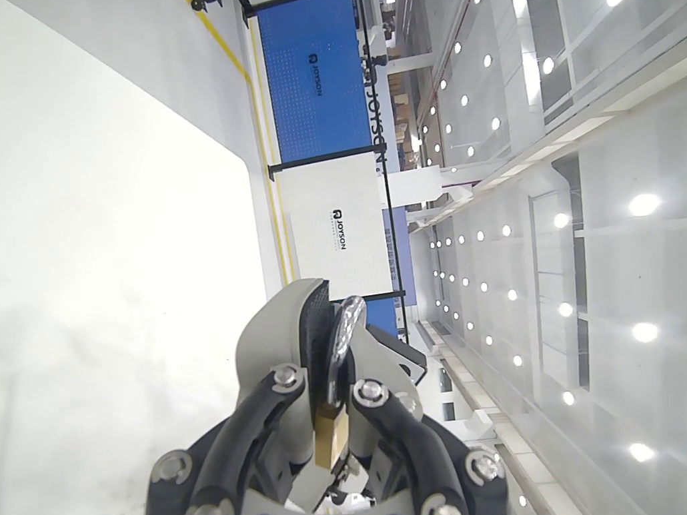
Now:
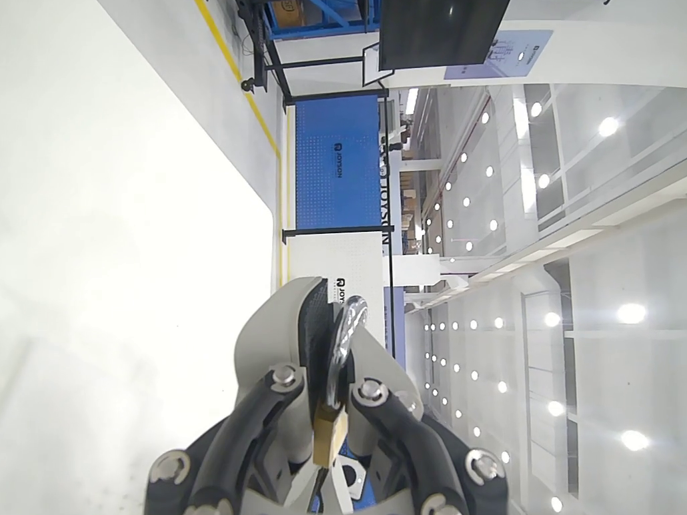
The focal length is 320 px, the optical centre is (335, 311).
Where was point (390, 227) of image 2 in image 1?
[383, 145]
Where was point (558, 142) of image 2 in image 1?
[561, 17]
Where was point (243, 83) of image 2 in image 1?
[193, 2]
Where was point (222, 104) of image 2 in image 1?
[174, 34]
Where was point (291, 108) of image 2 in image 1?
[253, 20]
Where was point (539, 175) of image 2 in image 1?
[543, 59]
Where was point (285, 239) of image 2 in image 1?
[272, 175]
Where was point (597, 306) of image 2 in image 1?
[607, 201]
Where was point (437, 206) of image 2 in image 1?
[432, 109]
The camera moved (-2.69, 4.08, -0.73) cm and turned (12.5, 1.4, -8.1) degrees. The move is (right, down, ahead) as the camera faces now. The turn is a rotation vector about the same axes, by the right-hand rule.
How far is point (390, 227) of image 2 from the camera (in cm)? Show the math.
Same point in image 1: (383, 145)
Lens distortion: small
Without the rotation = (383, 145) rotated by (-12.5, -1.4, 8.1) degrees = (388, 233)
Disparity in y = 233 − 227 = 6 px, too small to triangulate
Depth by eye ≈ 330.4 cm
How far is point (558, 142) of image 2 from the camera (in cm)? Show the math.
Same point in image 1: (561, 17)
Lens distortion: too large to triangulate
Depth by eye ≈ 517.6 cm
